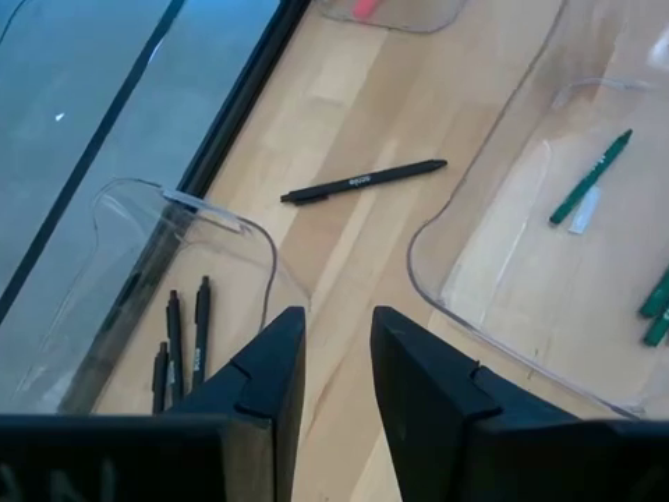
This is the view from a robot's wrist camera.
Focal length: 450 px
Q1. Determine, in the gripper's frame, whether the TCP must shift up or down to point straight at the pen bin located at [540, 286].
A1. You'd move down.

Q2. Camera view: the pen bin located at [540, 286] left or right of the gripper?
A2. Right, no doubt.

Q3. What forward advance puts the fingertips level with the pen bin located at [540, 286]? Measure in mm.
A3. 200 mm more.

